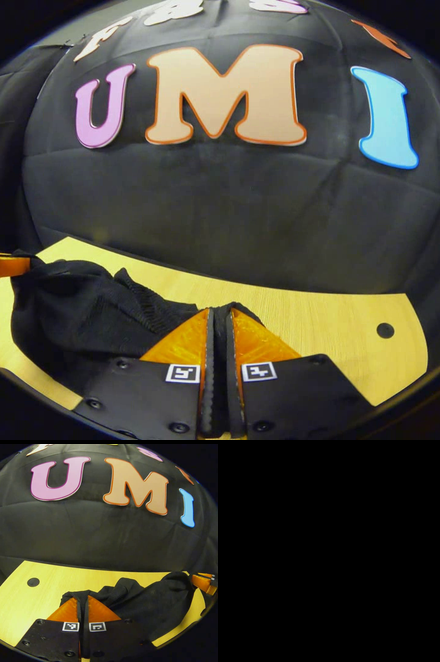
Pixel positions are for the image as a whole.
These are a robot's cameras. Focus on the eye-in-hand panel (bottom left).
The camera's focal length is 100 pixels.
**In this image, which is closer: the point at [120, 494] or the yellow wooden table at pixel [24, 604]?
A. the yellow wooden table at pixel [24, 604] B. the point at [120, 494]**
A

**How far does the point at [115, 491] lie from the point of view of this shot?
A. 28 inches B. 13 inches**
B

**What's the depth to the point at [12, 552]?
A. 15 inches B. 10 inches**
A

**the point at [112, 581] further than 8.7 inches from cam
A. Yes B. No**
A

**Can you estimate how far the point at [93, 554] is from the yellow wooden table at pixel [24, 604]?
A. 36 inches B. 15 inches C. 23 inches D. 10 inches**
B

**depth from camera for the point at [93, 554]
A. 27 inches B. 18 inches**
B

